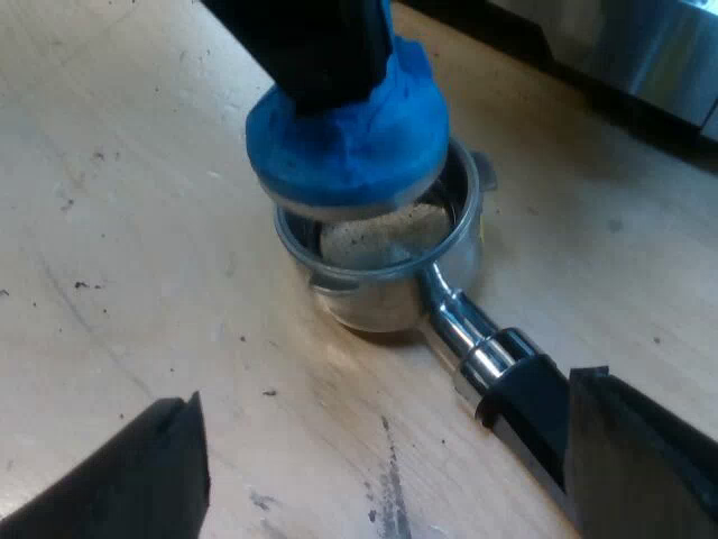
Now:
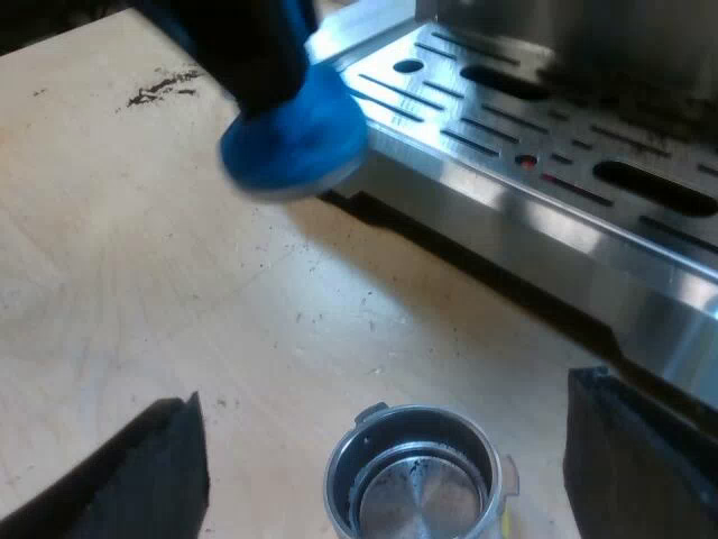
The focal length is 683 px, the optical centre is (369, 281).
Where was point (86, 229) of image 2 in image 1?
out of view
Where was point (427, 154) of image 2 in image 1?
out of view
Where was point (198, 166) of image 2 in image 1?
out of view
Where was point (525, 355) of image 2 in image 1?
[448, 75]
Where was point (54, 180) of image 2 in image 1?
out of view
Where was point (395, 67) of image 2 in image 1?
out of view
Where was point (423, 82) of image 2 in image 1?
out of view
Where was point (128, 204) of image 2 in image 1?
out of view
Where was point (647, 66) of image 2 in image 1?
out of view
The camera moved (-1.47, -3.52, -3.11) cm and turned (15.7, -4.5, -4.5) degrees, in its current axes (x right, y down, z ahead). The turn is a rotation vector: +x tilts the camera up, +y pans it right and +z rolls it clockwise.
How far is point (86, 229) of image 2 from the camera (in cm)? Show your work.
Same point in image 1: out of view, so can't triangulate
Depth by eye ≈ 40.7 cm
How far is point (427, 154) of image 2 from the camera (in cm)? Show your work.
Same point in image 1: out of view, so can't triangulate
Depth by eye ≈ 33.6 cm
